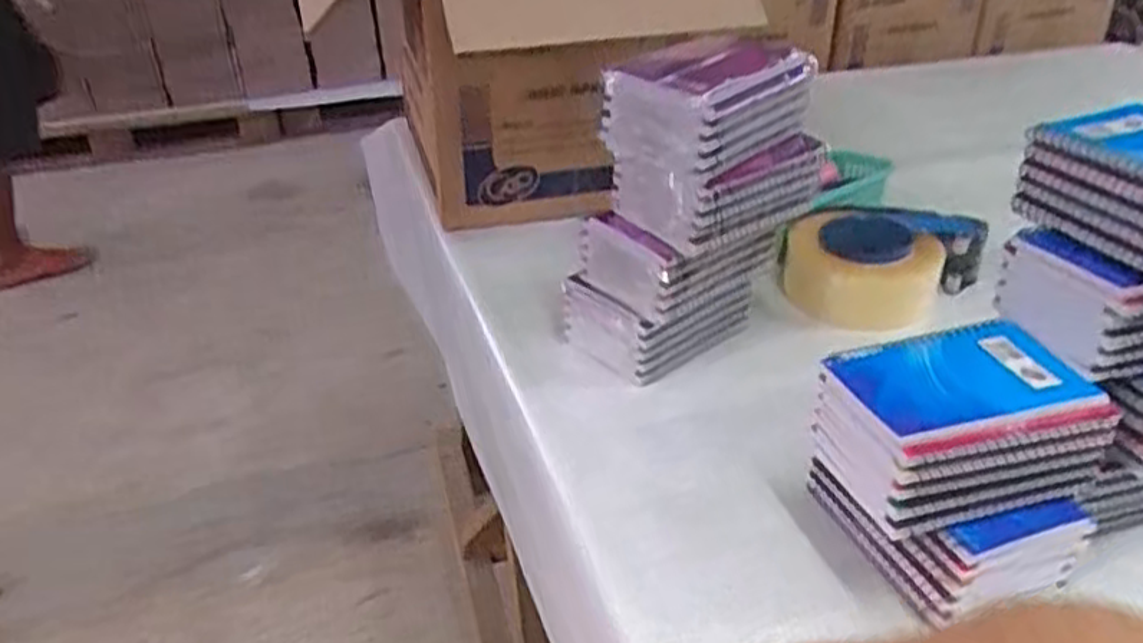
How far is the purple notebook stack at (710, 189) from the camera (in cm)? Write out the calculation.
Edge pixels: (710, 37), (646, 384)
Physical span ≈ 26.0 cm
Span in pixels = √((710 - 646)² + (384 - 37)²) = 353 px
Focal length ≈ 910 px
Depth = focal length × physical span / span in pixels = 910 × 26.0 / 353 = 67.0 cm
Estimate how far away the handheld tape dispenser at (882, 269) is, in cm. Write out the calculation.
Edge pixels: (777, 261), (978, 270)
Physical span ≈ 17.1 cm
Span in pixels = √((978 - 777)² + (270 - 261)²) = 201 px
Depth = focal length × physical span / span in pixels = 910 × 17.1 / 201 = 77.4 cm
